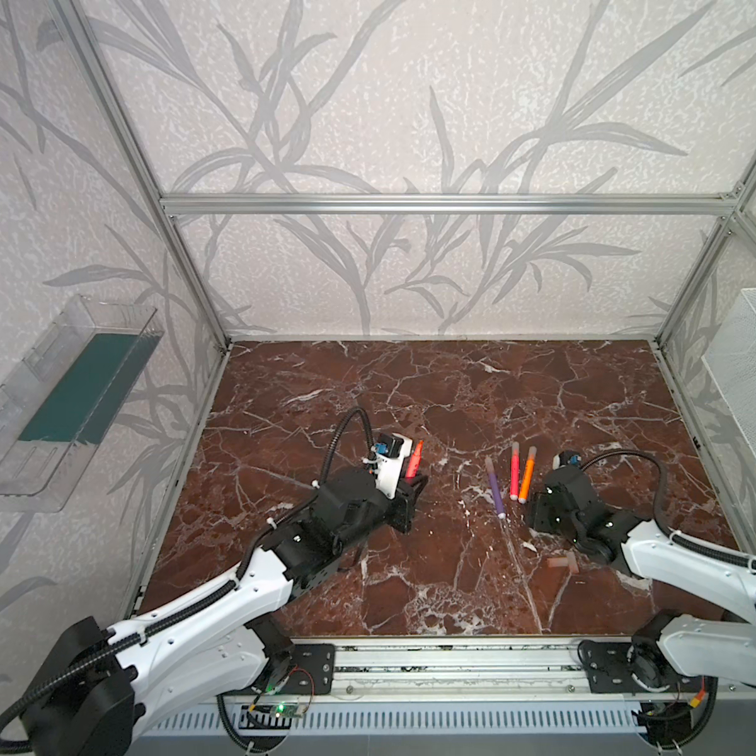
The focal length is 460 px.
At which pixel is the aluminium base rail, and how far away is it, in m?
(406, 669), 0.766 m
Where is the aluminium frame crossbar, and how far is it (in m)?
(421, 205), 0.971 m
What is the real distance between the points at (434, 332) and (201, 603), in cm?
91.4
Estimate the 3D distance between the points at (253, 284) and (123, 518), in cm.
58.5
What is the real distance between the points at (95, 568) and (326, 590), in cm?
40.2
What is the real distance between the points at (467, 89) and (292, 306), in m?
0.648
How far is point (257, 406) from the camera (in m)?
1.107
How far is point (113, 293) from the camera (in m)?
0.856
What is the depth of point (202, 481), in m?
0.974
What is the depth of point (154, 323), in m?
0.767
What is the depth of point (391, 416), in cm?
108.4
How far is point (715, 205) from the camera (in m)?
0.971
